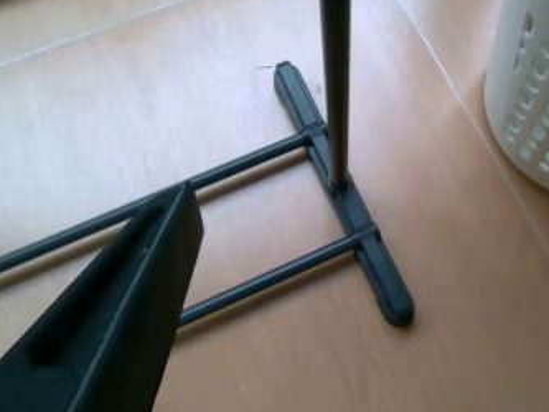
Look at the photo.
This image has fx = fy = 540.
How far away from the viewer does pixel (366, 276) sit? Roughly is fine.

Maybe 29 in.

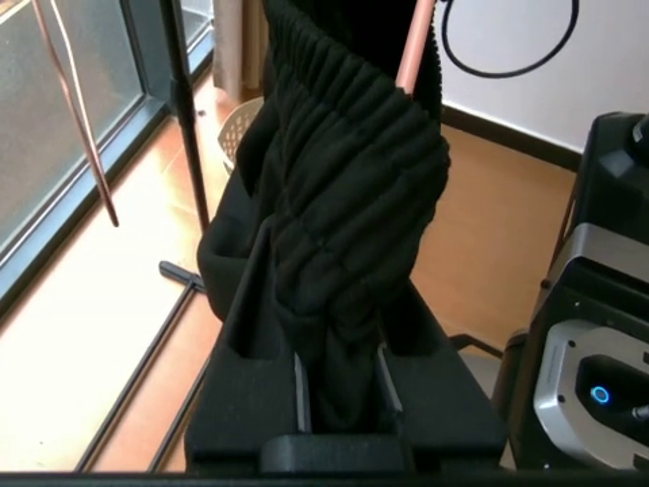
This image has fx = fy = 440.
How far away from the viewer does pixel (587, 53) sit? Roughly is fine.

Maybe 56 in.

